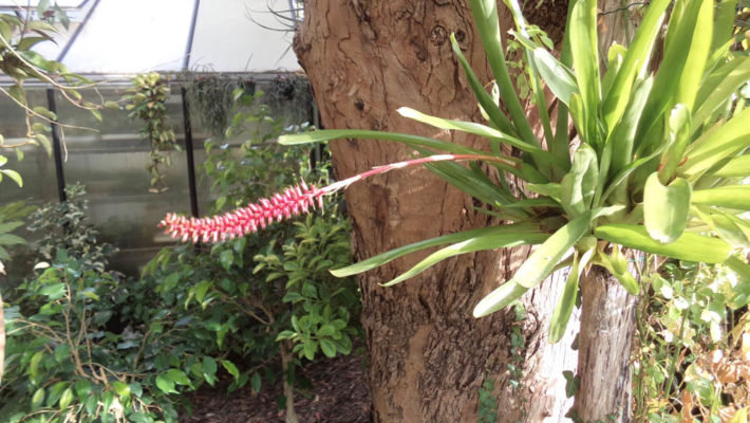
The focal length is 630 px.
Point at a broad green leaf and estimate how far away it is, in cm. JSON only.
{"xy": [430, 244], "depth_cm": 114.7}
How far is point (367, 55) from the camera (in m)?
1.451
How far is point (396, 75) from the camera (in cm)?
145.5
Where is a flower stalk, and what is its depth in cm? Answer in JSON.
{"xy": [285, 205], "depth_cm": 94.4}
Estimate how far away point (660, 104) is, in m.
1.070
